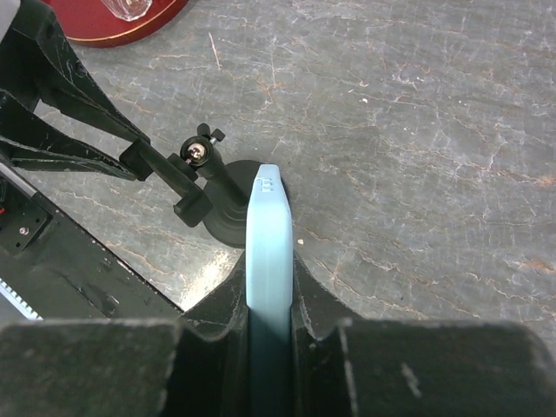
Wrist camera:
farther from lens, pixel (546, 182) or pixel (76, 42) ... pixel (76, 42)
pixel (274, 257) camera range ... 8.7 centimeters
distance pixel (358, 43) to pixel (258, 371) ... 47.7 centimeters
